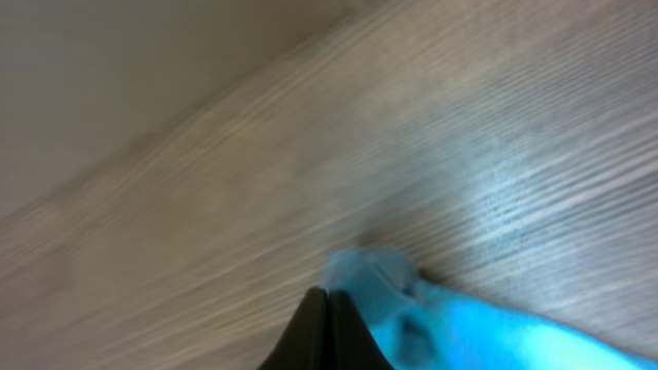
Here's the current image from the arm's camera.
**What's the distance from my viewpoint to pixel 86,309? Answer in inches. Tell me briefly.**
Looks like 10.1in.

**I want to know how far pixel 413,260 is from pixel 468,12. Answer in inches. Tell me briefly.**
Straight line: 5.7in.

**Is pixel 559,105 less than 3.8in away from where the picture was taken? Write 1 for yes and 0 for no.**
0

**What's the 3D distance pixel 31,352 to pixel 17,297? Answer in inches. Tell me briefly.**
About 1.9in, straight-line.

